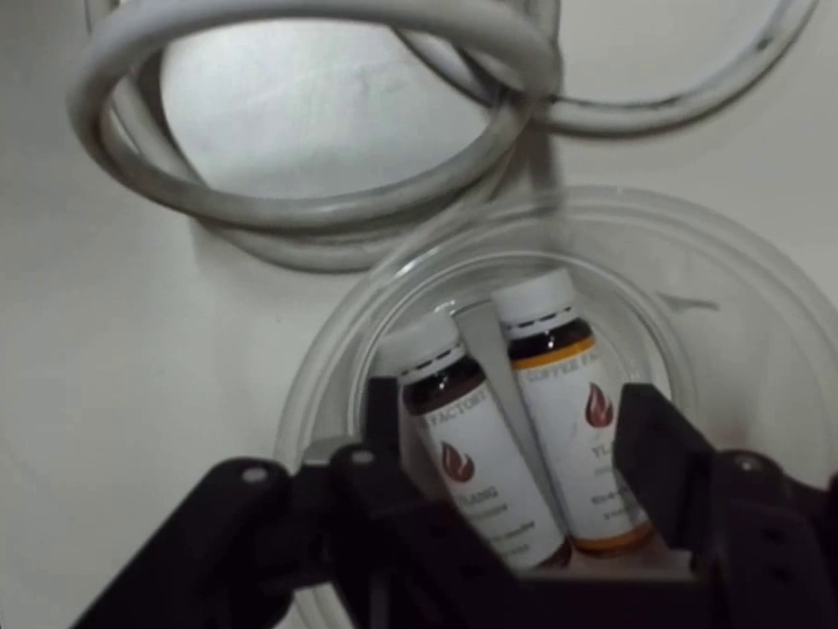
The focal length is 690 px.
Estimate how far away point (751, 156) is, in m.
0.197
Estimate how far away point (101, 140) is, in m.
0.146
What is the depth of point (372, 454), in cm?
12.4
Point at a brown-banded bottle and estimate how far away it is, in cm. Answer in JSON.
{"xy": [482, 464], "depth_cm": 18.0}
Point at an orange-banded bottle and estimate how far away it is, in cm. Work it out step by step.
Position in the image: (572, 415)
Endpoints: (531, 279), (614, 552)
Apparent size = √((614 - 531)² + (552 - 279)²) = 285 px
Actual size ≈ 7.4 cm
Distance from the camera = focal length × actual size / apparent size = 690 × 7.4 / 285 = 17.9 cm
